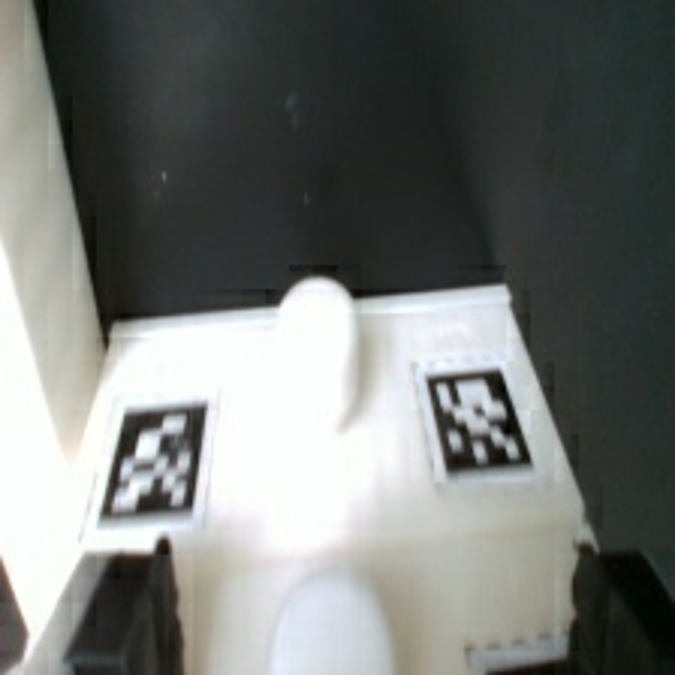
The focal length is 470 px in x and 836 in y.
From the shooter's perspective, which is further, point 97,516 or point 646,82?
point 646,82

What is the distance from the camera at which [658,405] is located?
0.162 metres

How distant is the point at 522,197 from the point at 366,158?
1.75 inches

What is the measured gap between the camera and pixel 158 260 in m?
0.127

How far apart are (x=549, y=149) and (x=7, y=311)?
12.9 cm

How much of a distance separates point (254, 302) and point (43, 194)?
2.04 inches

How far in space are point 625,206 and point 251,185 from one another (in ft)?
0.342

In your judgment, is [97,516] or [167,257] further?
[167,257]

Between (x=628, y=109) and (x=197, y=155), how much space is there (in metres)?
0.112

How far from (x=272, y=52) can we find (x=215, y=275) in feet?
0.125

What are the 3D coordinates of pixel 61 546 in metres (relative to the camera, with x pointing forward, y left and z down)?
(0.094, 0.055, 0.024)

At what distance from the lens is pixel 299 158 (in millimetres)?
122

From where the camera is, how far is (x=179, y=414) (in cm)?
10.5

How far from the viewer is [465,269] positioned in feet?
0.451

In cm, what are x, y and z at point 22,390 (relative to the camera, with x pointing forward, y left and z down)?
(10.2, 6.8, 0.7)

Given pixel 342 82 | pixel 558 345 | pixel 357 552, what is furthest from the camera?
pixel 558 345

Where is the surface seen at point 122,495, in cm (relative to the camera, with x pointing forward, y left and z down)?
(9.7, 4.5, 1.9)

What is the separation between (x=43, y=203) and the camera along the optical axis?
10.6 centimetres

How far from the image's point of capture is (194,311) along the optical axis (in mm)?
133

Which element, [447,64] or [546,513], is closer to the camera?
[546,513]

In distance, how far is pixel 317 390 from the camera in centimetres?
10.4

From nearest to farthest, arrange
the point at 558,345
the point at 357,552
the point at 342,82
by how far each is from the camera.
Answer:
the point at 357,552
the point at 342,82
the point at 558,345

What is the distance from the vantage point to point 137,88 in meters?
0.112
